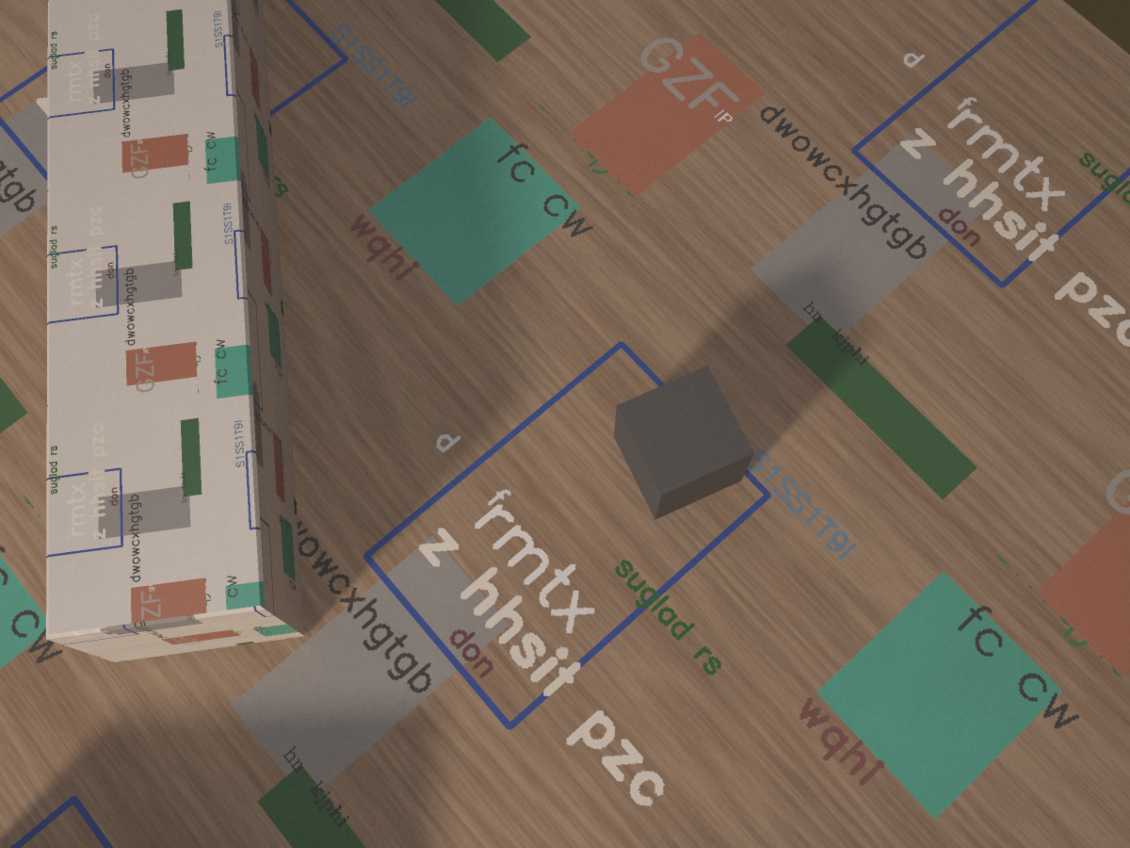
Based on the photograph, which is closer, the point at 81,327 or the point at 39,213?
the point at 81,327

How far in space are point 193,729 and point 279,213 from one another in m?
0.143

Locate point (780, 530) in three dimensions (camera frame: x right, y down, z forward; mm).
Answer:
(56, 28, 307)

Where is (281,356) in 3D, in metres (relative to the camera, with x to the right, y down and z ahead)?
(-0.075, -0.018, 0.315)

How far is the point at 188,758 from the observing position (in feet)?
0.953

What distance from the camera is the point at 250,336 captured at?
0.924 ft

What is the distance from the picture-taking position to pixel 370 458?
31.4 centimetres

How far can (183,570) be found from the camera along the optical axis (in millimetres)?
263

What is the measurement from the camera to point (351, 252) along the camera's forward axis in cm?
33.3

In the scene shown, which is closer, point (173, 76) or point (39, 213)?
point (173, 76)

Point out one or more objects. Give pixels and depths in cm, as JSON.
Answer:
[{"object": "cube", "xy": [682, 442], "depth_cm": 28.8}]

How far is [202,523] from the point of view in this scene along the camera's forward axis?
0.266 metres

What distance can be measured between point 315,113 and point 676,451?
152mm

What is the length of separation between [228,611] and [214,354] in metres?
0.061

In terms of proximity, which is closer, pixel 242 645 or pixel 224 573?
pixel 224 573

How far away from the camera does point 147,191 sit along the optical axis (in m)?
0.293

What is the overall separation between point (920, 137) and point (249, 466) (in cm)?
21.1

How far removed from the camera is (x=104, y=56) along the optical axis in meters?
0.305
